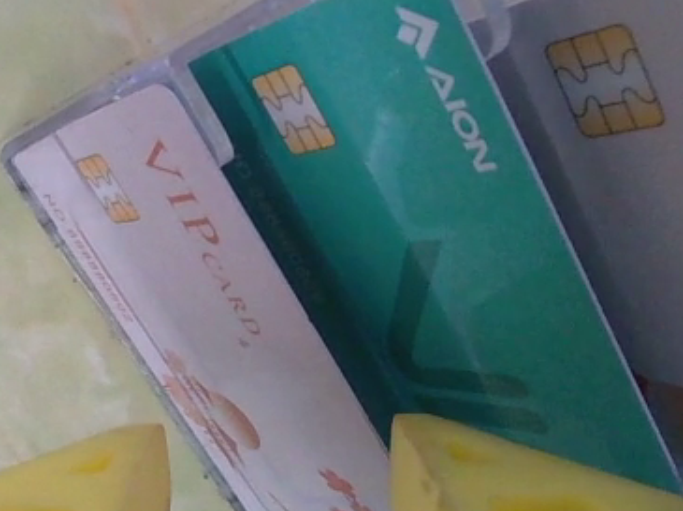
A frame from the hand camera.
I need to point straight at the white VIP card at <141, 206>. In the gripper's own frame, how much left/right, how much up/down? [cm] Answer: left by 1.9 centimeters, then up by 2.4 centimeters
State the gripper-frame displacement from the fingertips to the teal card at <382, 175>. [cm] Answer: right by 1.2 centimeters, then up by 3.6 centimeters, then forward by 0.6 centimeters
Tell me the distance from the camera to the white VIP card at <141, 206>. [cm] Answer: 10.2 centimeters
